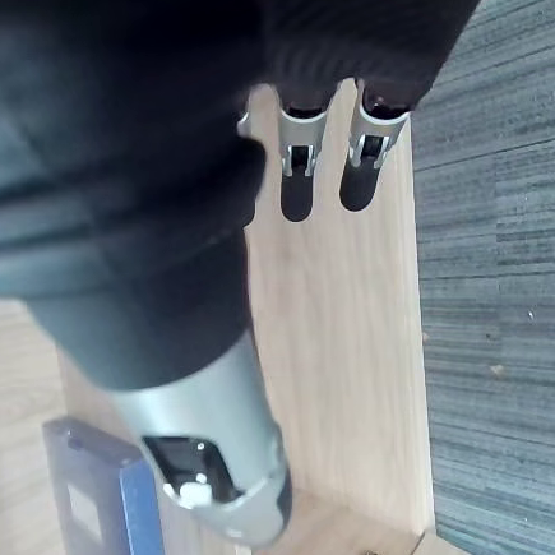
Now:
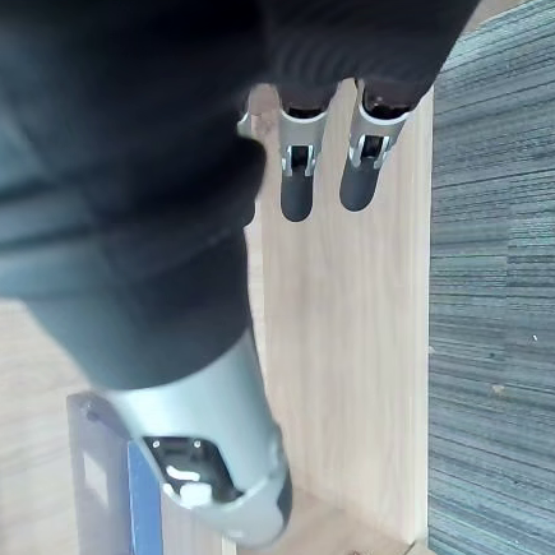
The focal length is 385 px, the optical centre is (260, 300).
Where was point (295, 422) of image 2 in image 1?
[290, 423]
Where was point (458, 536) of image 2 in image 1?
[466, 520]
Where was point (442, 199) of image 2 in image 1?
[424, 182]
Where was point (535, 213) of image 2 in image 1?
[522, 189]
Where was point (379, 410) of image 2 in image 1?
[378, 402]
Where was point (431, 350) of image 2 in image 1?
[426, 336]
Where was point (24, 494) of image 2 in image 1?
[5, 537]
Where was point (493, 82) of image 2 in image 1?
[469, 57]
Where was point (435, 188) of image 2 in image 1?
[417, 171]
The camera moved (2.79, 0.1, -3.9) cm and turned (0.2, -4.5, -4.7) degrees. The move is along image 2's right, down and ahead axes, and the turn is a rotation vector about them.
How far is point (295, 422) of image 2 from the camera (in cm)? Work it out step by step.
Match in image 1: (290, 423)
Lens distortion: small
Corrected for the turn = (290, 423) rotated by (-0.2, 4.5, 4.7) degrees = (310, 429)
Disparity in x = 310 − 295 = 15 px
Pixels from centre = 310 − 260 = 50 px
Depth = (focal length × move right − pixels from centre × move ahead) ÷ disparity = (385 × 2.79 − 50 × (-3.9)) ÷ 15 = (1074.15 − (-195)) ÷ 15 = 1269.15 ÷ 15 = 84.6 cm
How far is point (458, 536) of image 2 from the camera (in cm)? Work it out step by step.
Match in image 1: (466, 520)
Lens distortion: small
Corrected for the turn = (466, 520) rotated by (-0.2, 4.5, 4.7) degrees = (487, 550)
Disparity in x = 487 − 458 = 29 px
Pixels from centre = 487 − 260 = 227 px
Depth = (focal length × move right − pixels from centre × move ahead) ÷ disparity = (385 × 2.79 − 227 × (-3.9)) ÷ 29 = (1074.15 − (-885.3)) ÷ 29 = 1959.45 ÷ 29 = 67.6 cm
